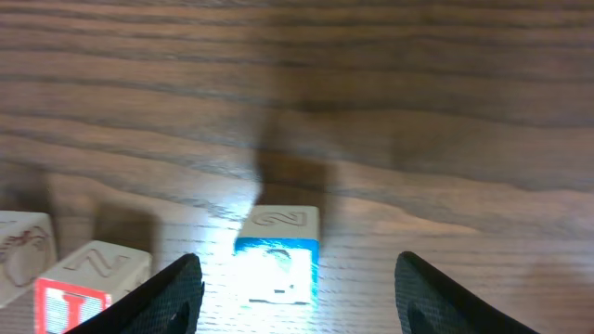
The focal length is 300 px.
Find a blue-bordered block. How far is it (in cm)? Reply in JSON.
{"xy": [277, 244], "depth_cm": 10.2}
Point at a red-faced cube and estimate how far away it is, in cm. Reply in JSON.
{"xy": [104, 270], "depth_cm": 12.4}
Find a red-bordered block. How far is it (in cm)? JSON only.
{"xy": [69, 302], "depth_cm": 11.6}
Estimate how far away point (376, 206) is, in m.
0.130
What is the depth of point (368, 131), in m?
0.123
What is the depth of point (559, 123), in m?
0.116
